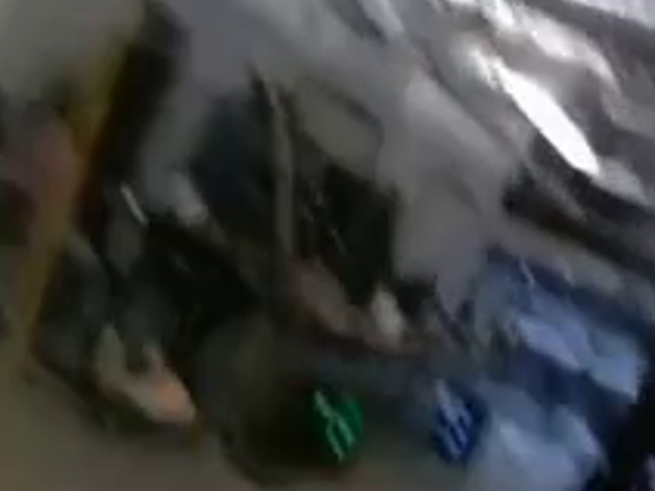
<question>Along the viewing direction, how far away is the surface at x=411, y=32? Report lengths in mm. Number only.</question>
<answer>4894</answer>
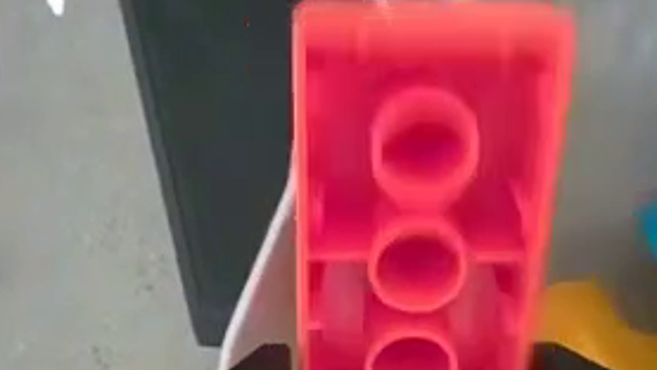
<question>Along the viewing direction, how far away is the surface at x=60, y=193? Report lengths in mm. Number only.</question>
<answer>1345</answer>
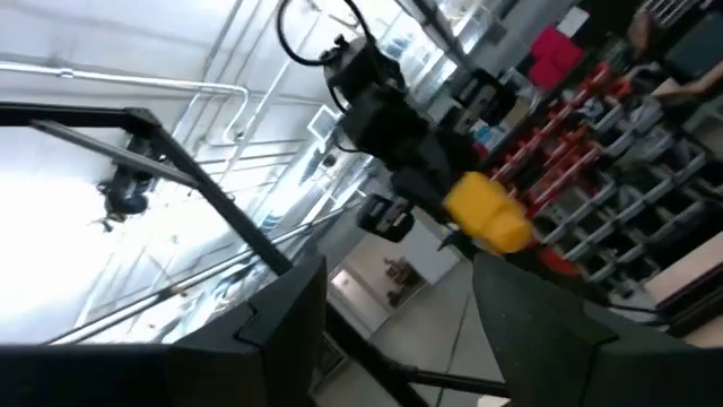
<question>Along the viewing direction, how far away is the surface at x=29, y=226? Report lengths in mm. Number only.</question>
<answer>2238</answer>
